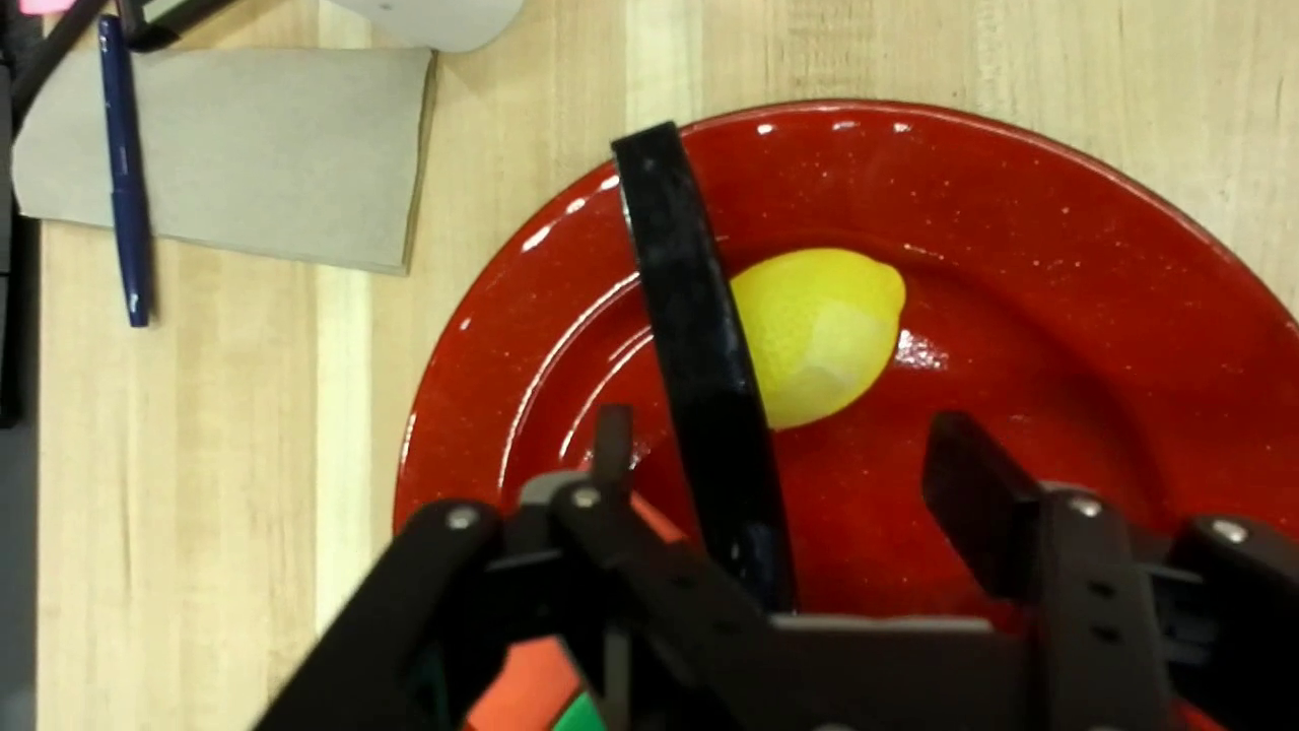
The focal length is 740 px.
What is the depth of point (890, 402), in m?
0.213
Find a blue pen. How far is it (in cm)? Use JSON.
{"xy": [124, 173], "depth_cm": 32.4}
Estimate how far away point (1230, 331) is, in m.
0.172
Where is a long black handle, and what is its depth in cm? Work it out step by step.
Location: (700, 345)
Opposite edges: (663, 382), (752, 361)
Span in pixels = √((752 - 663)² + (382 - 361)²) = 91 px
Actual span ≈ 1.9 cm
Distance = focal length · actual span / span in pixels = 740 · 1.9 / 91 = 15.5 cm
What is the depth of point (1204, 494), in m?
0.178
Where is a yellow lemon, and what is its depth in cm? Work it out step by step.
Location: (828, 335)
Opposite edges: (807, 249), (850, 404)
Span in pixels = √((850 - 807)² + (404 - 249)²) = 161 px
Actual span ≈ 4.3 cm
Distance = focal length · actual span / span in pixels = 740 · 4.3 / 161 = 19.8 cm
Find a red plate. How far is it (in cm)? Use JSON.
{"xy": [1026, 203], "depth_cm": 18.6}
